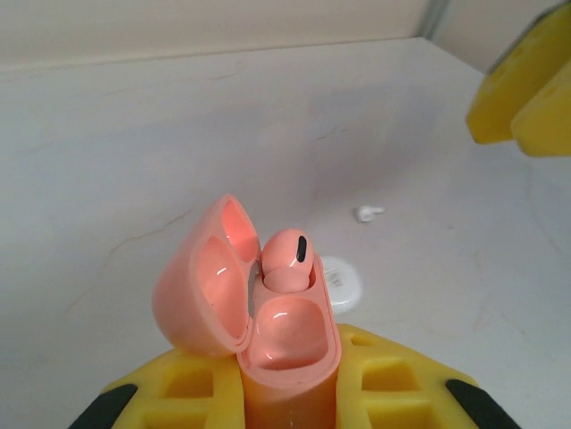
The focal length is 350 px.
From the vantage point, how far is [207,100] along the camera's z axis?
434 millimetres

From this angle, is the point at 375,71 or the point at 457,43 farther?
the point at 457,43

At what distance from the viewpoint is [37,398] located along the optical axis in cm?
19.7

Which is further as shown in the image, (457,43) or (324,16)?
(457,43)

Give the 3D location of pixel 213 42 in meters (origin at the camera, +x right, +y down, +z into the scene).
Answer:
(-0.113, -0.267, 0.544)

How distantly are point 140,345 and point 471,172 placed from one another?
0.403 m

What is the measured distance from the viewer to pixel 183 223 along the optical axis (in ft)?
0.979

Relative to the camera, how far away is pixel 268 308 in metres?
0.082

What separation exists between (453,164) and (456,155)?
26mm

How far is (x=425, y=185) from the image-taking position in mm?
395

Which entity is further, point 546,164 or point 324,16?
point 324,16

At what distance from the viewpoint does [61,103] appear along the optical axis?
0.380 meters

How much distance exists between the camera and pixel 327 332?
0.076m

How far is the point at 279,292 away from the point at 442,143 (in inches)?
17.54

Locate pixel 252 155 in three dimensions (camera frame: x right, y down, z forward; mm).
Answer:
(-36, -62, 376)

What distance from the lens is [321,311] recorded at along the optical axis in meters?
0.082

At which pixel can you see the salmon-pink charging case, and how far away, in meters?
[291,340], 0.077 meters
